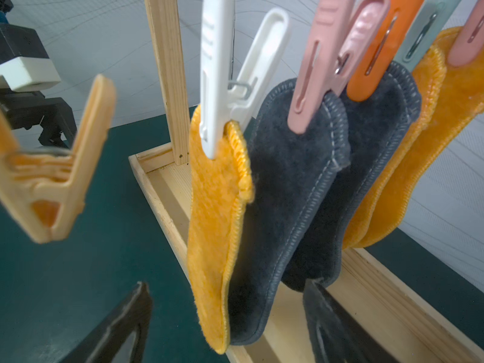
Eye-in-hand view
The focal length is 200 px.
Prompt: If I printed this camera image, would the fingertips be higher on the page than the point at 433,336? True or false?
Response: True

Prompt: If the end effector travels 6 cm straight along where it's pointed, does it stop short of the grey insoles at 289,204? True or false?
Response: False

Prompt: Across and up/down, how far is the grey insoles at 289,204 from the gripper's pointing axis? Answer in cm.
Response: 3.5 cm to the right / 2.5 cm up

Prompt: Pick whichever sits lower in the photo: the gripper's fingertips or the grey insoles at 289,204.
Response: The gripper's fingertips

